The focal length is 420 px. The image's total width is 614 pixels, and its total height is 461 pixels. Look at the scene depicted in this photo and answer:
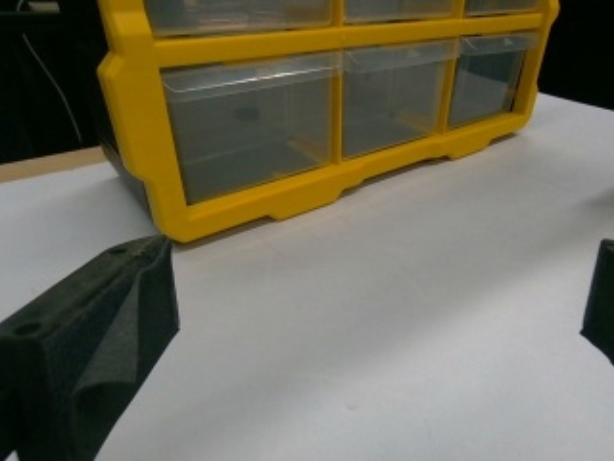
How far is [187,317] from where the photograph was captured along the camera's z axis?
220 mm

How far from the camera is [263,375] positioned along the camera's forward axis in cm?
18.8

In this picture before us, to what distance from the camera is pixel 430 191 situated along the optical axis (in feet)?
1.11

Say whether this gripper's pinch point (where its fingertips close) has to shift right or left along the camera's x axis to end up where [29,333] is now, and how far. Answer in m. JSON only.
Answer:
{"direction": "left", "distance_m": 0.056}

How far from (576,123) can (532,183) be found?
204mm

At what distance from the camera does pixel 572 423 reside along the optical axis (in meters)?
0.16

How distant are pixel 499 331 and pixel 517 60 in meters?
0.31

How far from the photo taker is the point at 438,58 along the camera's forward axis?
31.7 cm

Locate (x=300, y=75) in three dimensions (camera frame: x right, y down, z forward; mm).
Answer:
(-4, -94, 255)

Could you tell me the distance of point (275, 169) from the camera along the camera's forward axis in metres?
0.29

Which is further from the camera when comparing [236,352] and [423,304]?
[423,304]

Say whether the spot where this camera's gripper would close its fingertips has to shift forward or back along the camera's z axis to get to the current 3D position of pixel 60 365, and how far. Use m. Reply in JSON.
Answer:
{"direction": "back", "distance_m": 0.053}

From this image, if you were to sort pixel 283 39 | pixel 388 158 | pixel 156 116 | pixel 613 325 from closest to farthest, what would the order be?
pixel 613 325
pixel 156 116
pixel 283 39
pixel 388 158

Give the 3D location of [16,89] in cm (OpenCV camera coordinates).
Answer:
(-81.2, -39.6, 122.5)

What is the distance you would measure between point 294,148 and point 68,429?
24.9cm

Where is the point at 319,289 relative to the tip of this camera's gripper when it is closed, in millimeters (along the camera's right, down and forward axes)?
(-11, 26, 125)

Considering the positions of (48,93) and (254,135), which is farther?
(48,93)

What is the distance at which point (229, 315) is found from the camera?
0.22 m

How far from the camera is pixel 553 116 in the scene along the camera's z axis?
505mm

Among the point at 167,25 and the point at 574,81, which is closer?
the point at 167,25

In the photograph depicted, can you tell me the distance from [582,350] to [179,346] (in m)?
0.19

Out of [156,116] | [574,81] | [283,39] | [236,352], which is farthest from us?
[574,81]

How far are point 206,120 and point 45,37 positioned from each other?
1.27 metres

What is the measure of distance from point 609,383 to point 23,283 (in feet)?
1.01

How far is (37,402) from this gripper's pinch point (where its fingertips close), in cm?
7.8

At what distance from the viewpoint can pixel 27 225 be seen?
30.2cm

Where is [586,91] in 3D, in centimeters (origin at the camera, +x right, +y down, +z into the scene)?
(67.4, -33.6, 95.1)
